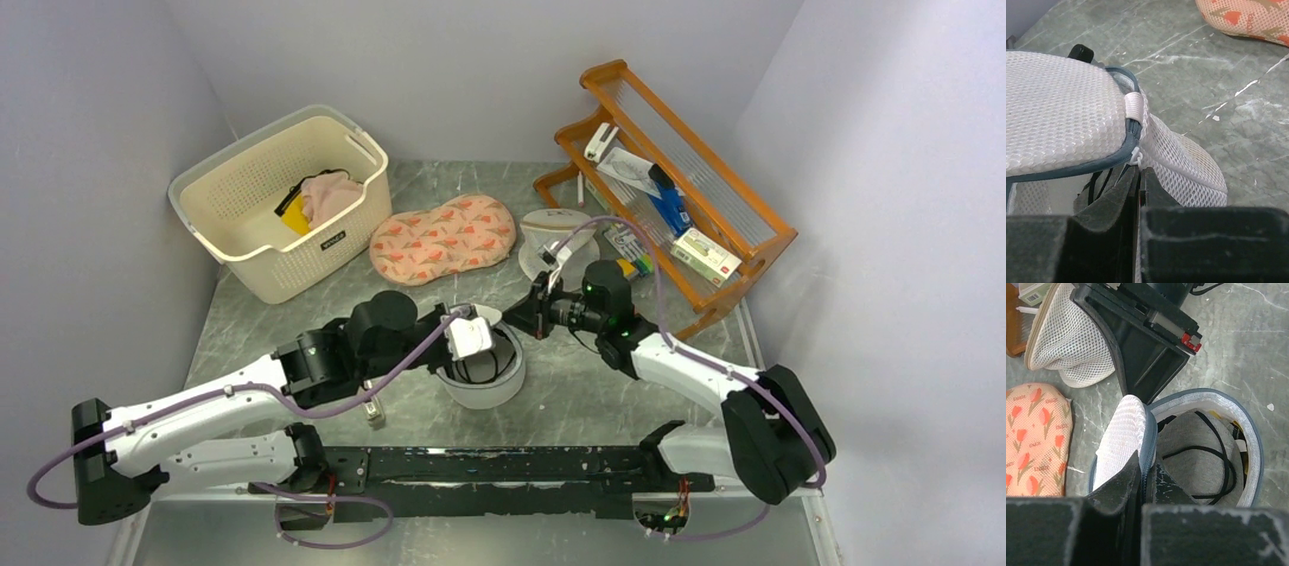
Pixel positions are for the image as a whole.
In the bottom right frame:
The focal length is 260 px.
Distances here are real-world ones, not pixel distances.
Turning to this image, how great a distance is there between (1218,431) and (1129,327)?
12.9 cm

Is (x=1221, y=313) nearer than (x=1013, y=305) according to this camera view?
Yes

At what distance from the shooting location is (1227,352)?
1.268ft

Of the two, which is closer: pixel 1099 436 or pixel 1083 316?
pixel 1083 316

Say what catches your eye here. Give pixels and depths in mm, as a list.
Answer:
- grey bra [1192,467]: 266 mm

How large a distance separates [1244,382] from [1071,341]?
0.263 metres

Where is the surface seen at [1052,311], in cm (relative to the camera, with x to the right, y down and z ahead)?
(-13.7, -16.3, 37.5)

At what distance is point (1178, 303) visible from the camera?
0.198m

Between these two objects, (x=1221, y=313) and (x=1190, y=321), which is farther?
(x=1221, y=313)

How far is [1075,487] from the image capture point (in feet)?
1.426

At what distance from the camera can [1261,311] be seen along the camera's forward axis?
1.249ft

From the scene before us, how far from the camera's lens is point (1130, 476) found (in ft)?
0.332

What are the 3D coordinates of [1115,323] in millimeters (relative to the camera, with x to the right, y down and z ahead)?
(-25, -77, 195)

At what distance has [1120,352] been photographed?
20.6 centimetres

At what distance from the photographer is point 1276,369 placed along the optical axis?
35.0 cm

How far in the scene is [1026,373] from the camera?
56.0 cm

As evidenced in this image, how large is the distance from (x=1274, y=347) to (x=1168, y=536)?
0.395 metres

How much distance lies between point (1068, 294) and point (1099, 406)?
7.15 inches
